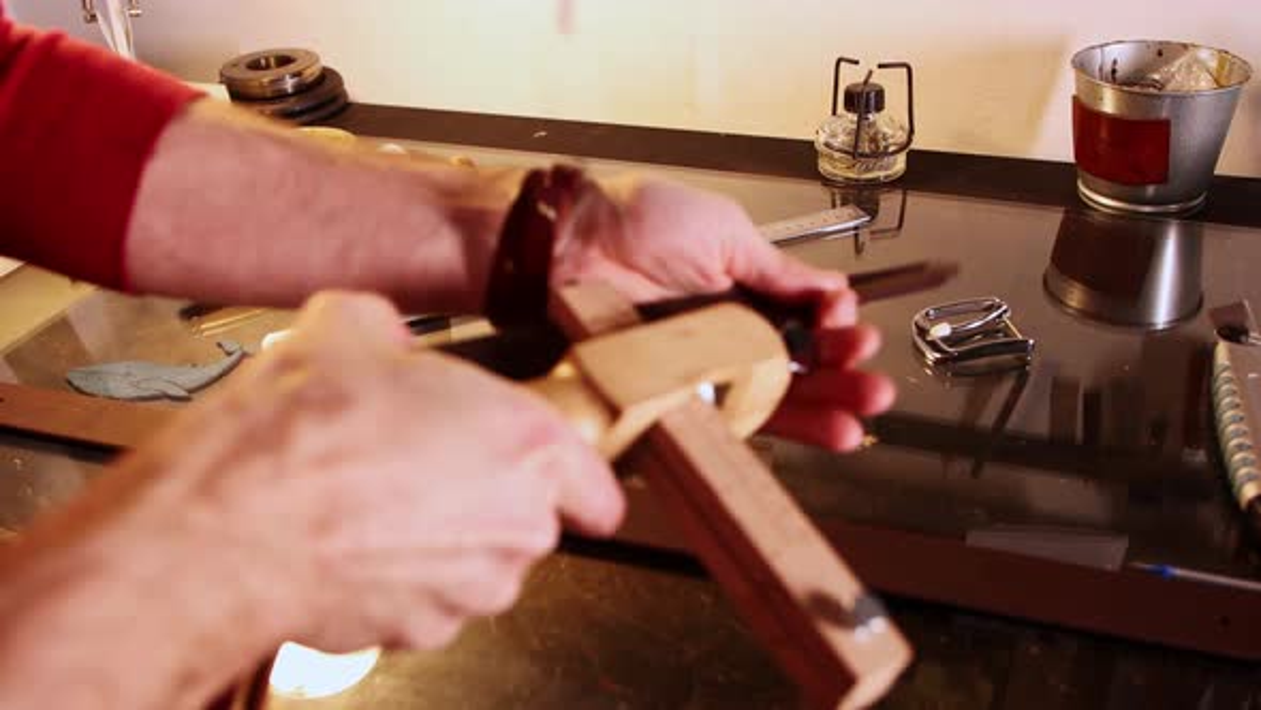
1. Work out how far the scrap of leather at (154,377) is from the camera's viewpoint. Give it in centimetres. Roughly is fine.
That's 86 cm.
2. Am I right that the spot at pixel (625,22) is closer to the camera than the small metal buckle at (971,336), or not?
no
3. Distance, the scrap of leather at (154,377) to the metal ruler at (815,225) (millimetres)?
Around 399 mm, point to point.
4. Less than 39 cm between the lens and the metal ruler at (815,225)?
no
